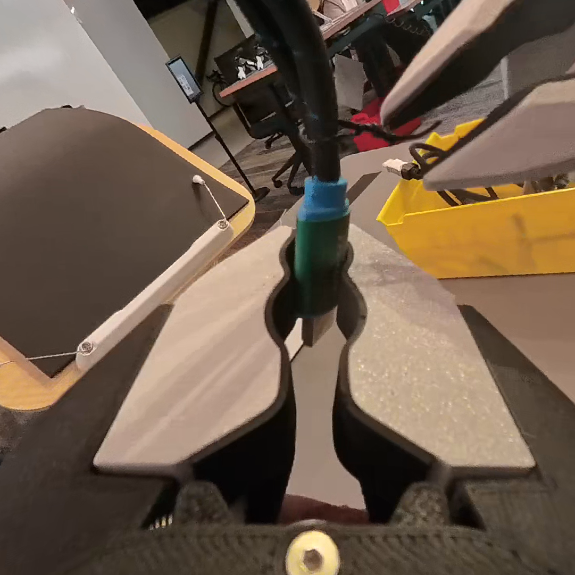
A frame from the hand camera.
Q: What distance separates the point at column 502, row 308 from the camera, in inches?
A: Roughly 16.4 inches from the viewpoint.
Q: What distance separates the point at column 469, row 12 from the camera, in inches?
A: Roughly 3.5 inches from the viewpoint.
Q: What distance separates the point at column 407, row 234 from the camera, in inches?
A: Roughly 18.1 inches from the viewpoint.
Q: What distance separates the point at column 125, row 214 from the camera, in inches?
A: Roughly 19.9 inches from the viewpoint.
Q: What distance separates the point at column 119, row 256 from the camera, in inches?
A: Roughly 18.7 inches from the viewpoint.
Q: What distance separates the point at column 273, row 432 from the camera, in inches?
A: Roughly 2.8 inches from the viewpoint.
